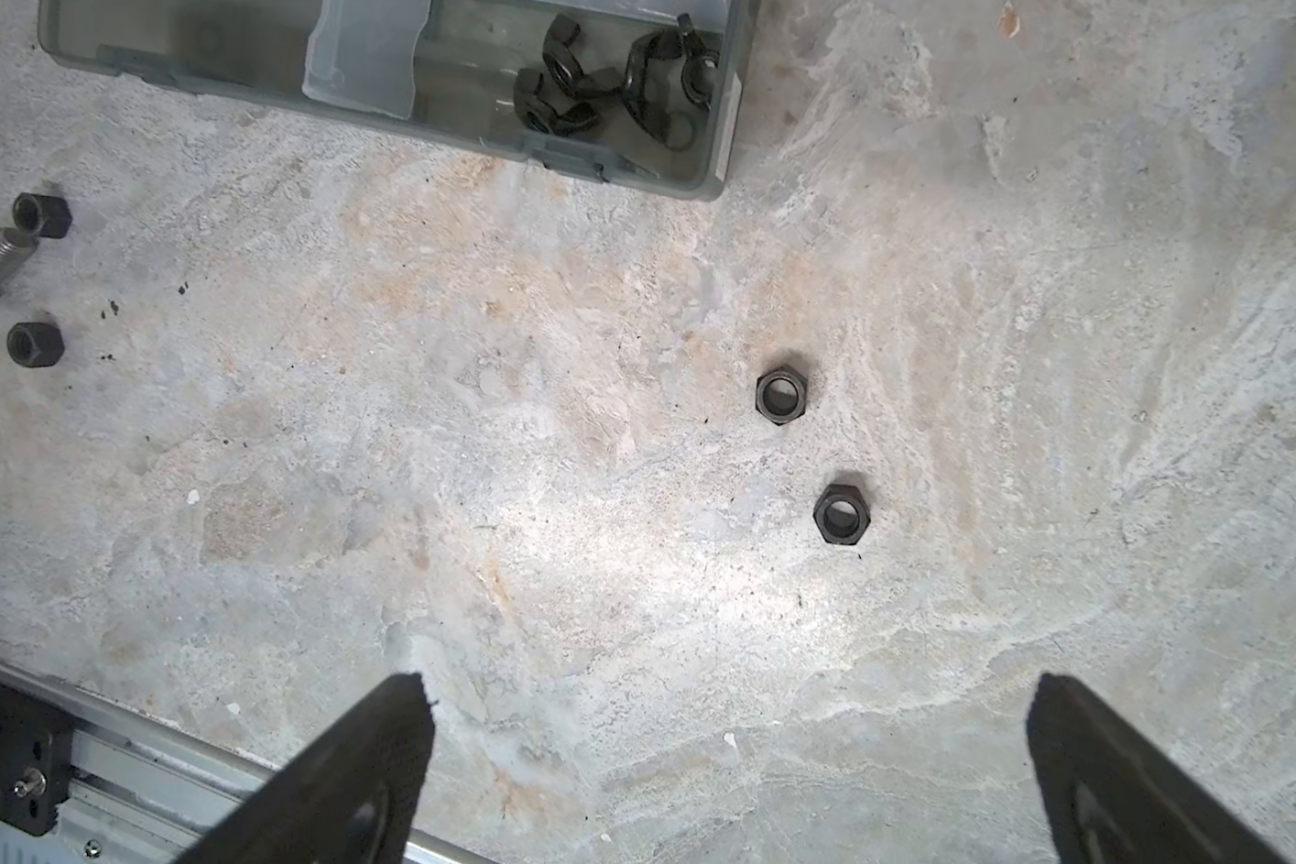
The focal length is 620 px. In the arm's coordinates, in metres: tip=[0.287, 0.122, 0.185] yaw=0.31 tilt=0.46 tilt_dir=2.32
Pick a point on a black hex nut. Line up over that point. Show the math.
Black hex nut: at (38, 212)
Spot straight below the gripper: (803, 464)
Offset right in the picture ≈ -0.389 m
Offset up in the picture ≈ 0.115 m
Picture right, in the arm's axes = (cos(yaw), sin(yaw)) = (cos(0.31), sin(0.31)) = (0.952, 0.305)
Picture up, in the arm's axes = (-sin(yaw), cos(yaw)) = (-0.305, 0.952)
Move = offset right × picture right + offset up × picture up = -0.389 × (0.952, 0.305) + 0.115 × (-0.305, 0.952) = (-0.405, -0.009) m
Goal = tip + move = (0.287, 0.122) + (-0.405, -0.009) = (-0.118, 0.113) m
Length of the move = √((-0.405)² + (-0.009)²) = 0.405 m
Lined up before moving (within 0.02 m)? 0.405 ≥ 0.02, so no
